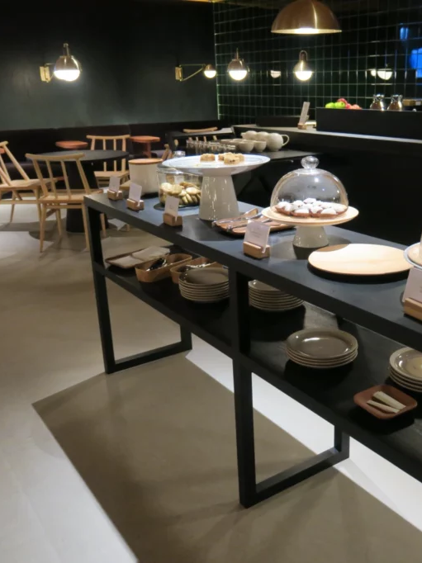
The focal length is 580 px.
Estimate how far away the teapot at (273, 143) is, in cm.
400.0
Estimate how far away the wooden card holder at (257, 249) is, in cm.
166.1
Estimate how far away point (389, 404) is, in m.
1.436
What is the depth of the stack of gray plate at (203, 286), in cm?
218.2
